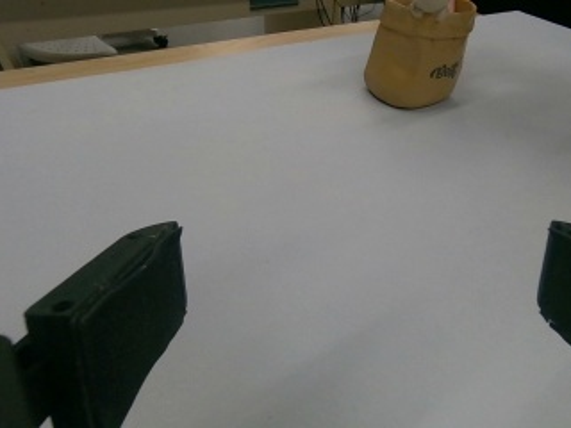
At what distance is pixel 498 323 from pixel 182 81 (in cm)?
31.5

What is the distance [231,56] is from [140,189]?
0.729 feet

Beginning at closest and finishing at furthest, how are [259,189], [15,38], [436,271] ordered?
[436,271] < [259,189] < [15,38]

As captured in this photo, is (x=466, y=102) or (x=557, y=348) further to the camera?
(x=466, y=102)

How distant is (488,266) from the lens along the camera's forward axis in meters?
0.198

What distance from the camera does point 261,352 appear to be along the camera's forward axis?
0.536 ft

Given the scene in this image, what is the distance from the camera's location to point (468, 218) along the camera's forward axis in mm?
226

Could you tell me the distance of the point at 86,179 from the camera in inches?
9.74

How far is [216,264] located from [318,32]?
44.0 centimetres

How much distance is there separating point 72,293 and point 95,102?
0.982ft

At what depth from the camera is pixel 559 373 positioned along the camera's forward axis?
6.07 inches

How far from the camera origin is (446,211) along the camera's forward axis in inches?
9.09

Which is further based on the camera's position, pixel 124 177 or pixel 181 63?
pixel 181 63

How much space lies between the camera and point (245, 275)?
193 millimetres

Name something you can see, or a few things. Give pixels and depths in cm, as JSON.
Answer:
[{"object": "tan pouch", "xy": [418, 54], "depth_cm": 29.5}]

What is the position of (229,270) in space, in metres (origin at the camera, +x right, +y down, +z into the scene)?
(-0.027, 0.028, 0.196)

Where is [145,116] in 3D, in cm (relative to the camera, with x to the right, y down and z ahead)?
(-10.7, -7.5, 30.7)

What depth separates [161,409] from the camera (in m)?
0.147
